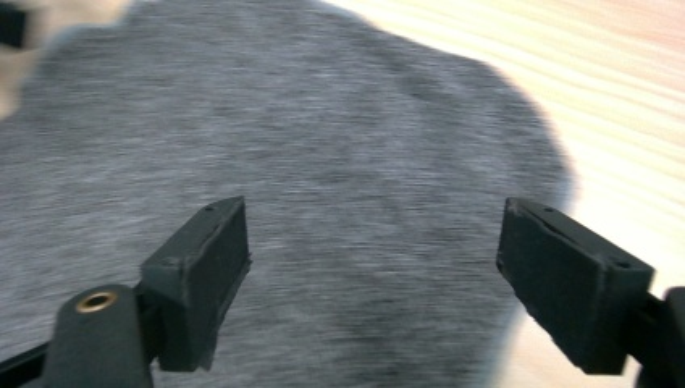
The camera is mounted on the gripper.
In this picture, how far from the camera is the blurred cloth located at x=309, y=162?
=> Around 17.9 centimeters
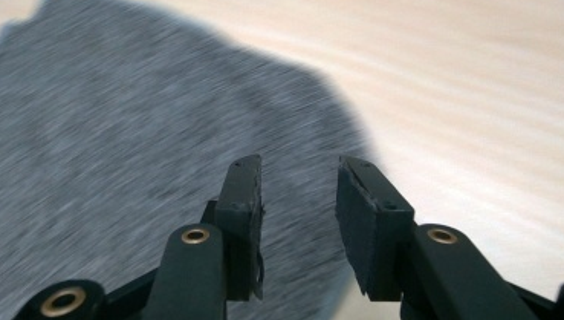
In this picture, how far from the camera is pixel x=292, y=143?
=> Around 17.7 centimeters
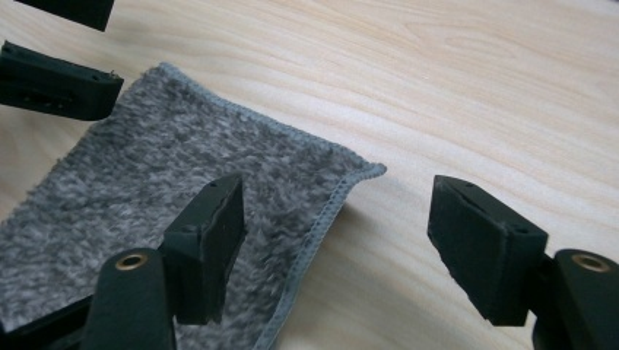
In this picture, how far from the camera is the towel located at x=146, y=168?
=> Around 16.3 centimeters
